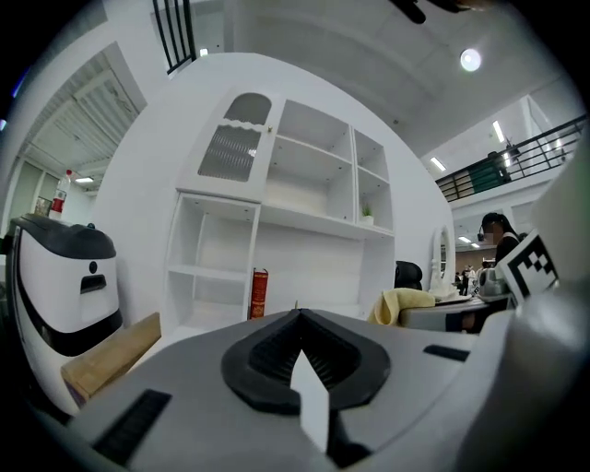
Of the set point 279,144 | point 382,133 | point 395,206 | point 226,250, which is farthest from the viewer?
point 382,133

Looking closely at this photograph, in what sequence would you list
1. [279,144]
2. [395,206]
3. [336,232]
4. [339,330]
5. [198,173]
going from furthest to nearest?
1. [395,206]
2. [336,232]
3. [279,144]
4. [198,173]
5. [339,330]

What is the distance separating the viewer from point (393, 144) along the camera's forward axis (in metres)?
1.152

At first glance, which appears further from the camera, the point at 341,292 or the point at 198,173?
the point at 341,292

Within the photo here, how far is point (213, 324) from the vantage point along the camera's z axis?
1.627 feet

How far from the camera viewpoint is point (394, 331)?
63 millimetres

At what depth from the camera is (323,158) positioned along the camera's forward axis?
1.984 ft

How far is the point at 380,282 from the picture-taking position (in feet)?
2.300

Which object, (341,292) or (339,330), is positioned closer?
(339,330)

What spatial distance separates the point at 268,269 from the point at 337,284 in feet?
1.369

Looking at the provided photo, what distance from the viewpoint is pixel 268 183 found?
2.364 ft

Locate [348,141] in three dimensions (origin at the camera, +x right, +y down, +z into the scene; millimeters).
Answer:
(287, -541, 657)

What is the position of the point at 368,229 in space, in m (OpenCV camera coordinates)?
(0.327, -0.044, 0.601)

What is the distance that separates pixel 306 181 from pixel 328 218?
0.378 m

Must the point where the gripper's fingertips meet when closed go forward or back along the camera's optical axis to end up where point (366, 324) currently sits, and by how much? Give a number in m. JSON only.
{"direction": "back", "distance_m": 0.030}

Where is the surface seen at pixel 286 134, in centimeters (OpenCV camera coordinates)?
(-7.2, -67.7, 77.6)

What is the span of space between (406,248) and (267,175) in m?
1.159

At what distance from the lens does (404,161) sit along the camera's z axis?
1.159 m

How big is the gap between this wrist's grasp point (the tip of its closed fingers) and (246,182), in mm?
439

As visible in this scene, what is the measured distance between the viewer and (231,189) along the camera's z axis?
414 millimetres

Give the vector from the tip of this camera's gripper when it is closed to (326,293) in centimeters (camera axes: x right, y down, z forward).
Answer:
(16.2, 26.6, 65.5)

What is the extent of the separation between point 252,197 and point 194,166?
0.236m

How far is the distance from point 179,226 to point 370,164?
112.7cm

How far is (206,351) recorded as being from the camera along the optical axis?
49 mm

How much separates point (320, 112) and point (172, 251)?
0.940 metres

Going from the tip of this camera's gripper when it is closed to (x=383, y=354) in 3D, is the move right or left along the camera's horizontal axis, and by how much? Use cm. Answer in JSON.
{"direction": "right", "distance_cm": 3.0}
